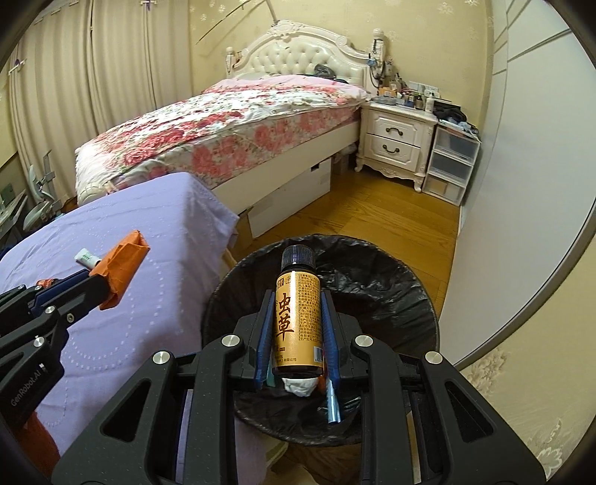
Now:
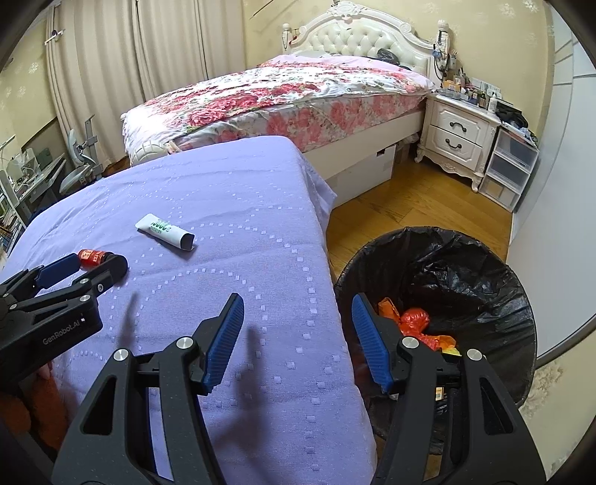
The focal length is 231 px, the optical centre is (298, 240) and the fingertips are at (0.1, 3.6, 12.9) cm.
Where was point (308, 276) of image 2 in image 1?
[161, 283]
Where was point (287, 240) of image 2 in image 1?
[156, 260]
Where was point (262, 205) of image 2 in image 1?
[148, 235]
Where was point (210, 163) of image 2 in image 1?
[129, 203]
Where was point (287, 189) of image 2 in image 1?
[168, 220]
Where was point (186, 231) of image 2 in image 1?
[100, 259]
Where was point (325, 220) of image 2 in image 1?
[222, 240]
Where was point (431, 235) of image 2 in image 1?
[313, 242]
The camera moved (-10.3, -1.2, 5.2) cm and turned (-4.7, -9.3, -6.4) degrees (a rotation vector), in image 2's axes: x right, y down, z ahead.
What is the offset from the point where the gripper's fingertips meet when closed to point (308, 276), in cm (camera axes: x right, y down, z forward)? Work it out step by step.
In image 1: (161, 283)
Lens distortion: too large to triangulate
Depth by eye ≈ 15.1 cm
Right of the camera = (x − centre x) × depth / focal length = (308 − 298) × 15.1 / 231 = 0.7 cm
Down from the camera = (y − centre y) × depth / focal length = (276 − 240) × 15.1 / 231 = 2.4 cm
Offset = (right, down, depth) − fingertips = (0.7, 2.4, 15.1) − (0.1, 3.6, 12.9) = (0.6, -1.2, 2.2) cm
Between the fingers? no
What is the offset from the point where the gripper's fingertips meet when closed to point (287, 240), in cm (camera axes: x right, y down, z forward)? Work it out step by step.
In image 1: (156, 260)
Lens distortion: too large to triangulate
Depth by eye ≈ 17.4 cm
Right of the camera = (x − centre x) × depth / focal length = (287 − 298) × 17.4 / 231 = -0.8 cm
Down from the camera = (y − centre y) × depth / focal length = (240 − 240) × 17.4 / 231 = 0.0 cm
Offset = (right, down, depth) − fingertips = (-0.8, 0.0, 17.4) − (0.1, 3.6, 12.9) = (-0.9, -3.6, 4.5) cm
Between the fingers? no
